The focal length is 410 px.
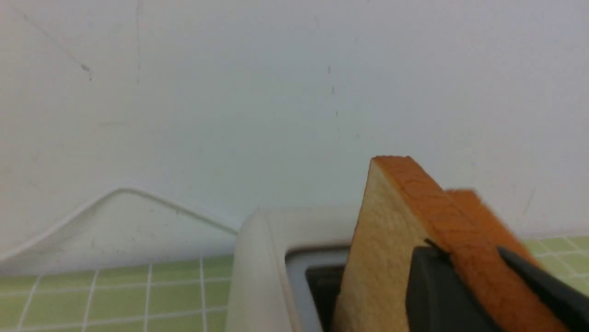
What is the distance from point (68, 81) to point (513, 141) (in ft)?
1.491

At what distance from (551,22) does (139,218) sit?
0.449 m

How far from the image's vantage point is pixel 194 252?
1.420 ft

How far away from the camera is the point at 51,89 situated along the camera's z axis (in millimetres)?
318

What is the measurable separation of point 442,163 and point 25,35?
0.410m

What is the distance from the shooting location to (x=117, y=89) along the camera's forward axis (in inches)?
13.03

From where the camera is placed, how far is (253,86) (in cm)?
36.1

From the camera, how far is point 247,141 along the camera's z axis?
385 mm

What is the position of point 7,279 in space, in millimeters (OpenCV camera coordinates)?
(-268, 100, 385)

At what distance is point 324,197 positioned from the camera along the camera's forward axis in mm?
449

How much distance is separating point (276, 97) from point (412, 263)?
0.913 feet

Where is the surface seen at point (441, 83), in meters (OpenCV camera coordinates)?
(0.145, -0.088, 0.421)

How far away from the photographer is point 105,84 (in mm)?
327

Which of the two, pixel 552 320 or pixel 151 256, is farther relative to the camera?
pixel 151 256

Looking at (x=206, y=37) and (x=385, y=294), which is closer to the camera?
(x=385, y=294)

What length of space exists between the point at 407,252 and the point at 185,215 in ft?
1.020

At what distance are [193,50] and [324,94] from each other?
0.404ft

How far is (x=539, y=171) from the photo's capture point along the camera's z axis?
0.517 metres

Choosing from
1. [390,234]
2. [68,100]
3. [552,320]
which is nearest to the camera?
[552,320]

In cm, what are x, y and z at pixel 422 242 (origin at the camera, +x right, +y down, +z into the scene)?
(3.6, 2.1, 12.1)

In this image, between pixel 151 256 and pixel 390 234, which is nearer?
pixel 390 234

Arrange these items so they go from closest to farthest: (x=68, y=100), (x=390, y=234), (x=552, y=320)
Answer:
(x=552, y=320)
(x=390, y=234)
(x=68, y=100)

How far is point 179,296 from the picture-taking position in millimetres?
396
